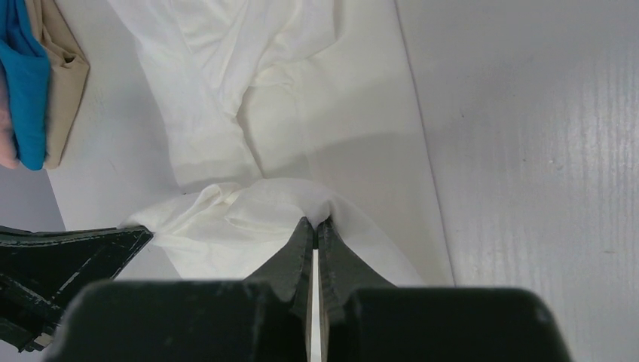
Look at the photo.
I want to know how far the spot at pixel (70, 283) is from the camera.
The depth is 0.246 m.
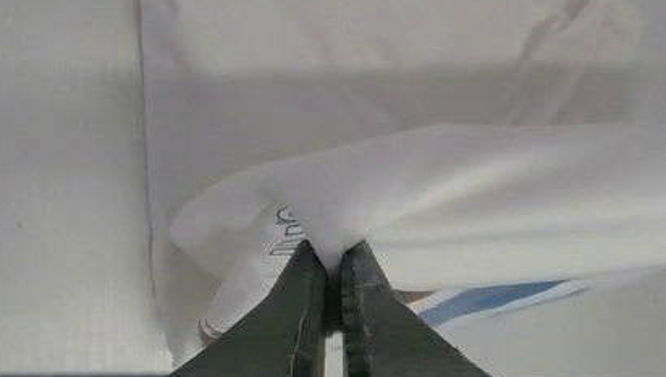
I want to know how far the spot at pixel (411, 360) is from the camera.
The depth is 0.083 m.
